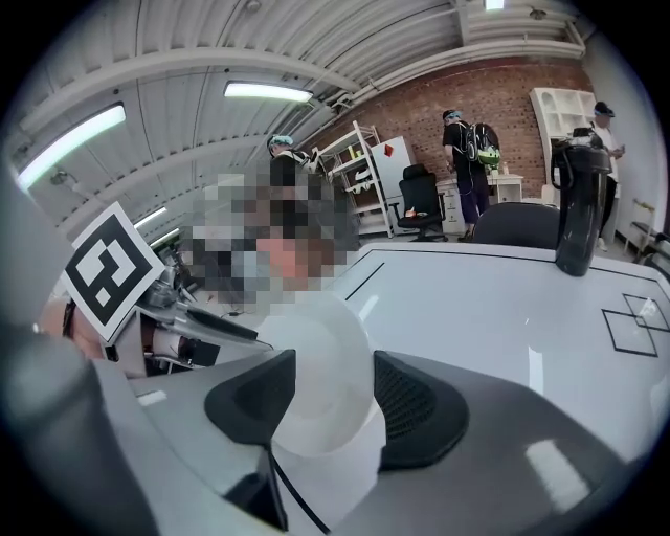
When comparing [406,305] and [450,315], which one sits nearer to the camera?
[450,315]

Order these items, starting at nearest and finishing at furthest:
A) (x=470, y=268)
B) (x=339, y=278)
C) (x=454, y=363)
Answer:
(x=454, y=363) < (x=470, y=268) < (x=339, y=278)

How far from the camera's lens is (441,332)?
0.538 ft

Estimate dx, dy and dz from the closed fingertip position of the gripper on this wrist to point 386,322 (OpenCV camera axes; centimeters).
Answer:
(7.9, 1.8, 10.6)

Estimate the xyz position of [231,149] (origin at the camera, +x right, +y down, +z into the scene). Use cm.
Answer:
(-202.6, -241.1, 229.9)

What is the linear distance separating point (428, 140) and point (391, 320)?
10.021 feet

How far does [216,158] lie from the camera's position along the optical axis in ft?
8.36

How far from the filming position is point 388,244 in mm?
442

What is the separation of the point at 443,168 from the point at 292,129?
2.86 metres

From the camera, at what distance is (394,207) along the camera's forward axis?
182.5 cm

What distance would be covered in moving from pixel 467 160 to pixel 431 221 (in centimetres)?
77.9

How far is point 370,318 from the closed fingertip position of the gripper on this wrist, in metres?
0.14

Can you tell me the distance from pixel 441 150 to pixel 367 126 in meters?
1.37

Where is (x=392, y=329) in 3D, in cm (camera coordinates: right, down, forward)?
(7.6, 7.6, 20.0)

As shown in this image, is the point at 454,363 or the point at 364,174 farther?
the point at 364,174

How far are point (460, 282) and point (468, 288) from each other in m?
0.02

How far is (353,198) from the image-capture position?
10.514ft

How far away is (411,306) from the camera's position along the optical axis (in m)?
0.22

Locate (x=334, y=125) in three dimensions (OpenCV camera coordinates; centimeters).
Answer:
(-2.5, -300.0, 253.6)

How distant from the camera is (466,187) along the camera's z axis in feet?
4.34

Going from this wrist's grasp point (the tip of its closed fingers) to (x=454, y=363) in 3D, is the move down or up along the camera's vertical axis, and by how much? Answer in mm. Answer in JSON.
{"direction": "down", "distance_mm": 41}

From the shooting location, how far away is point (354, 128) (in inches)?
94.05

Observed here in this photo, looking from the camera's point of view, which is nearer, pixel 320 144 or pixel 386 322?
pixel 386 322

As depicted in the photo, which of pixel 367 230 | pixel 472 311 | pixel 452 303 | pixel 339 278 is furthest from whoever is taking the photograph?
pixel 367 230

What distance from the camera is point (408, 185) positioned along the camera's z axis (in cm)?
187.7

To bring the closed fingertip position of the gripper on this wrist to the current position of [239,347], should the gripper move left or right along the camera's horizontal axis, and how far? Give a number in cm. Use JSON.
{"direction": "left", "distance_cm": 7.8}

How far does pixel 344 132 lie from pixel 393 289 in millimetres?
3602
